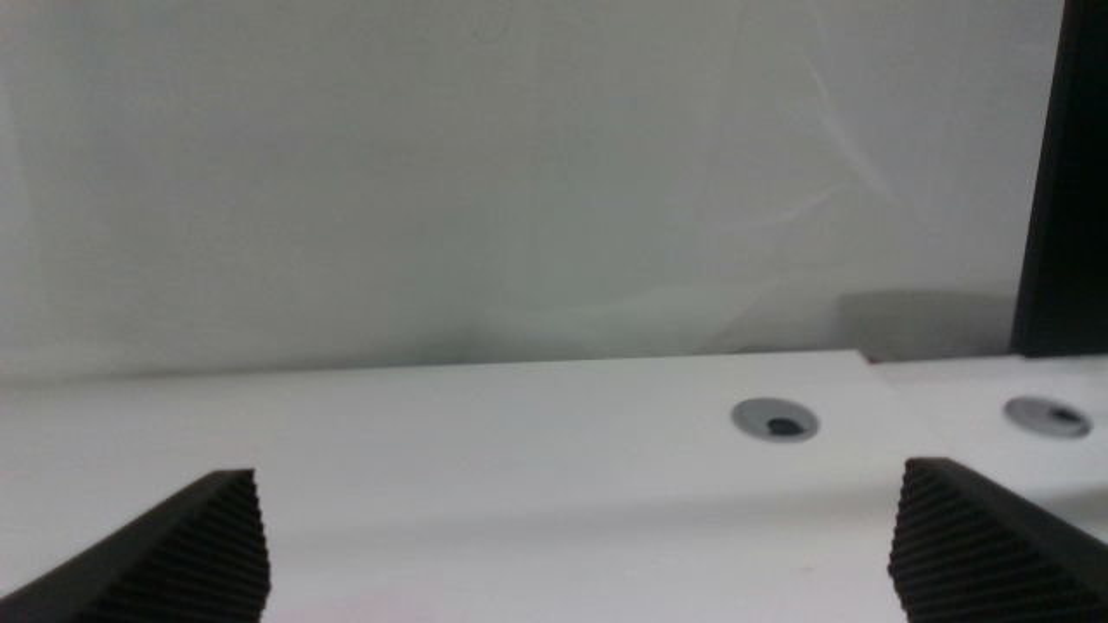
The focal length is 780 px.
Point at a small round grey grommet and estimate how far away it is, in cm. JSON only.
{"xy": [779, 421], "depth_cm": 52.9}
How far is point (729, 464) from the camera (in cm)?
47.9
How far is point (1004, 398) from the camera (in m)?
0.574
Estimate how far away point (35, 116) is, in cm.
50.3
